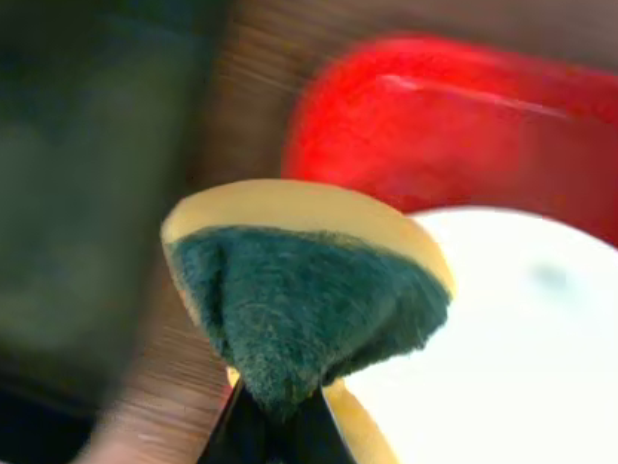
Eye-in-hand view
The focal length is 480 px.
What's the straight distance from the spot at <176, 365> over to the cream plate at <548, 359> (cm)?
16.5 cm

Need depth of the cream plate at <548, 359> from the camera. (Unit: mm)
214 mm

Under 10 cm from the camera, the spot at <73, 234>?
nope

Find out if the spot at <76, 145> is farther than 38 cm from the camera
nope

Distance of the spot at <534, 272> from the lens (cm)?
21.5 cm

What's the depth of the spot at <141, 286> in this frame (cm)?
22.3 cm

